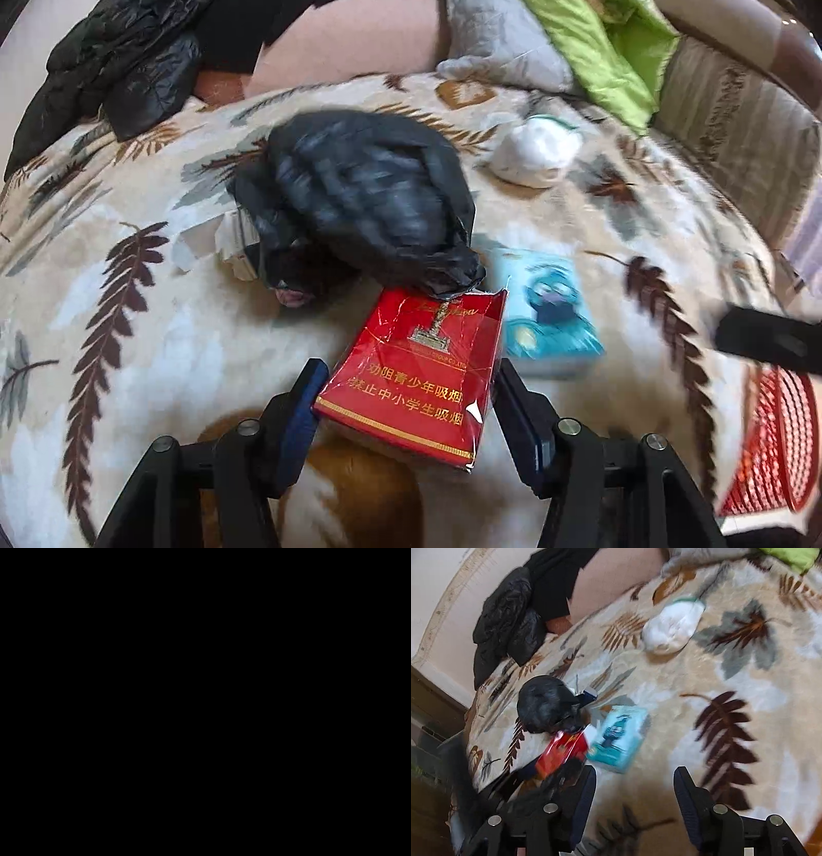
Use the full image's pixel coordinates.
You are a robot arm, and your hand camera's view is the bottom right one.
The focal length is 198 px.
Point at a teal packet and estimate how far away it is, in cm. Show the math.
Position in the image: (620, 741)
Edge pixels: (605, 764), (633, 706)
Apparent span = √((633 - 605)² + (764 - 706)²) = 64 px
True span ≈ 7.3 cm
Distance = focal length × true span / apparent span = 198 × 7.3 / 64 = 22.6 cm
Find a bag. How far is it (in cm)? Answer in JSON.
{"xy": [544, 703], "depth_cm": 22.6}
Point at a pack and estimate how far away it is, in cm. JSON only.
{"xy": [562, 751], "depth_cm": 23.1}
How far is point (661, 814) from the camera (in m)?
0.16
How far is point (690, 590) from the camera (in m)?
0.33
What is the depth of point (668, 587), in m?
0.38
